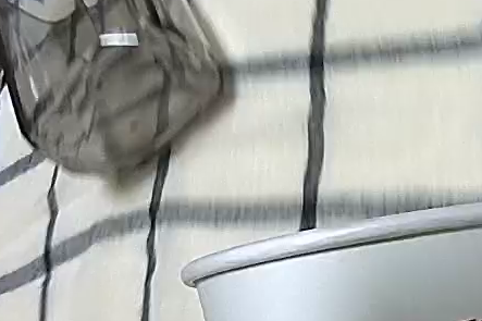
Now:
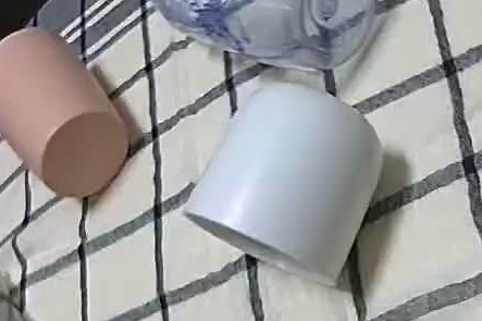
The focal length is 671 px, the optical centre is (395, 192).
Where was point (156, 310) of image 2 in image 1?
[478, 48]
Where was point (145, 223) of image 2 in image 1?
out of view
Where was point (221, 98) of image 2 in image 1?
out of view
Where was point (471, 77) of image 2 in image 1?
out of view
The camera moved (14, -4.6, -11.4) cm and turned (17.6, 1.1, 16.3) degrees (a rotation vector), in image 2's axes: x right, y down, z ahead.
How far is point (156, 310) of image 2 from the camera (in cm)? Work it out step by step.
Same point in image 1: (478, 48)
Lens distortion: too large to triangulate
Estimated depth ≈ 32.2 cm
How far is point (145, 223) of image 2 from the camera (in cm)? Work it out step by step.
Same point in image 1: out of view, so can't triangulate
Estimated depth ≈ 35.0 cm
